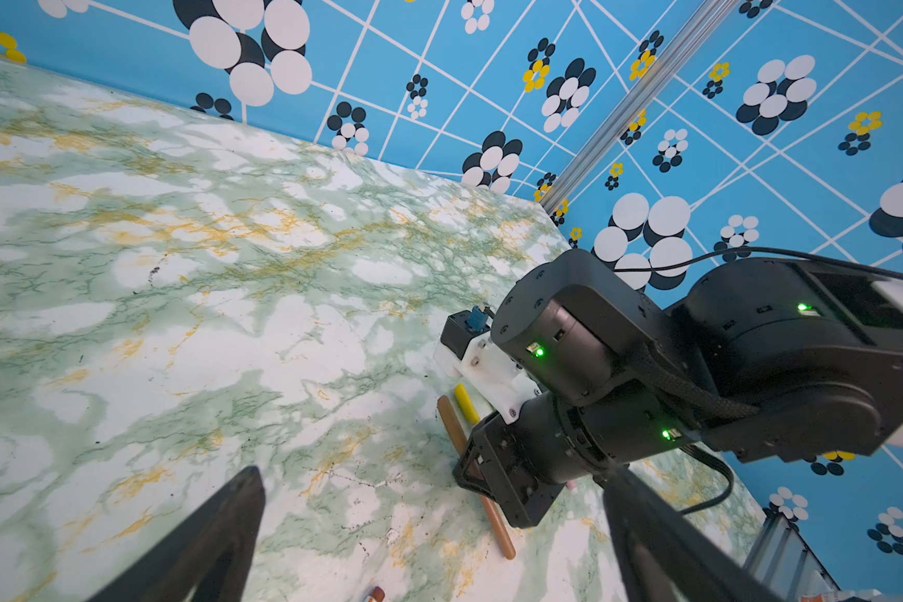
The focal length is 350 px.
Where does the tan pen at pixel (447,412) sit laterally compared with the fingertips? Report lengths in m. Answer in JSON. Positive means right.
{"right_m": 0.017}
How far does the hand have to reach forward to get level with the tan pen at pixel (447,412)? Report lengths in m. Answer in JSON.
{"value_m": 0.184}
